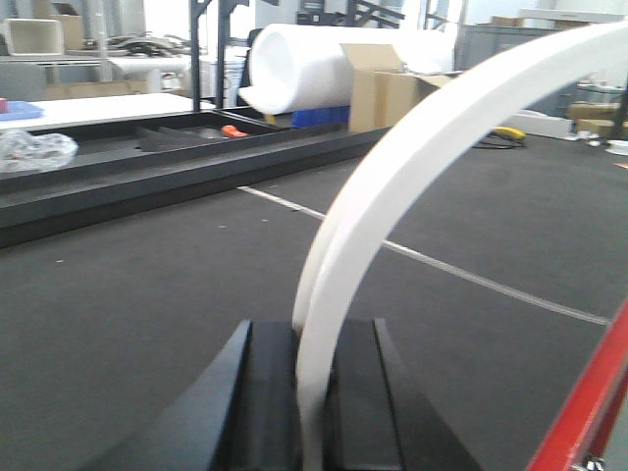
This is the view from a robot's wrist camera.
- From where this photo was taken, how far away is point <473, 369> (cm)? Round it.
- 64 cm.
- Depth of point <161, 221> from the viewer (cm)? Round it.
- 104 cm.
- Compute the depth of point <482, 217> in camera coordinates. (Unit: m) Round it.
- 1.14 m.
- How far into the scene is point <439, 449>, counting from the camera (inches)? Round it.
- 3 in.
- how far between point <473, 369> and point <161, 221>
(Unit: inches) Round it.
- 27 in.
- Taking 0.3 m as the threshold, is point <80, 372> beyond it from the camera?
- Yes.
